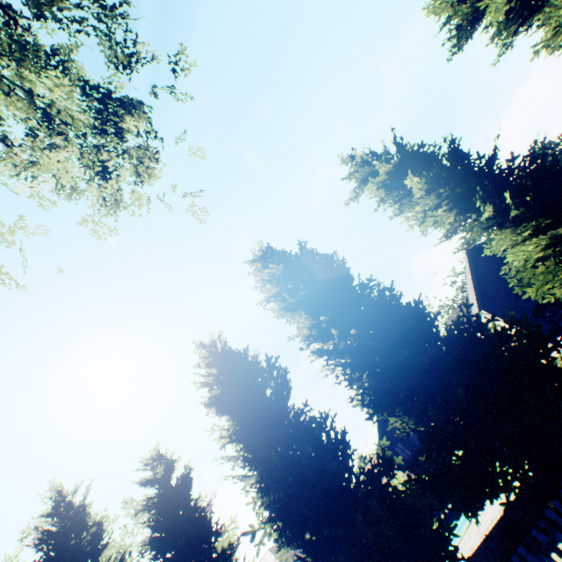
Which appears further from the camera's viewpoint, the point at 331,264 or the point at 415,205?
the point at 415,205

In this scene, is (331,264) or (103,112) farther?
(331,264)

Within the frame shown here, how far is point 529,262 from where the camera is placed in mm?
9133

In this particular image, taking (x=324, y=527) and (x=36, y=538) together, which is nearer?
(x=324, y=527)

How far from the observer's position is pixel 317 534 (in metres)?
7.67

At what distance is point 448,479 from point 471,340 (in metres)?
3.19

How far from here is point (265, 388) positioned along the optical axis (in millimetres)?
10305

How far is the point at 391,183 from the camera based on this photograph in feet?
38.9

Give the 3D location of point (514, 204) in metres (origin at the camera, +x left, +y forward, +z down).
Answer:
(-7.22, 8.70, -2.38)

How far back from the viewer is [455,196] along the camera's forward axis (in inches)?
386

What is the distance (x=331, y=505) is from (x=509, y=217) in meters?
9.91

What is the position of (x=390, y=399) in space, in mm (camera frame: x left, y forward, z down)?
(-2837, 7293, 3088)

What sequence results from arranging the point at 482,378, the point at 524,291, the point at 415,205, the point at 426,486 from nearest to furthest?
the point at 482,378, the point at 426,486, the point at 415,205, the point at 524,291

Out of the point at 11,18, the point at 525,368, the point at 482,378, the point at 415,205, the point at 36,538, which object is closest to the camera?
the point at 11,18

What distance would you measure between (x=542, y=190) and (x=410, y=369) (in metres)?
6.56

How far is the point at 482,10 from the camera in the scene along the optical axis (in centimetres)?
1310

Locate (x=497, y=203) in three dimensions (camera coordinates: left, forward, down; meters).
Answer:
(-6.99, 9.07, -2.51)

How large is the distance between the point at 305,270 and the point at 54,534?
53.4 feet

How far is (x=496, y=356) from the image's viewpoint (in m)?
7.11

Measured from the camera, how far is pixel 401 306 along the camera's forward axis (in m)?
8.53

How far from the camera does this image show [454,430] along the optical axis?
596 cm

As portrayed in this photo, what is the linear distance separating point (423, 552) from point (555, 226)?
940 cm

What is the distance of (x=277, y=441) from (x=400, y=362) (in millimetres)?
5232
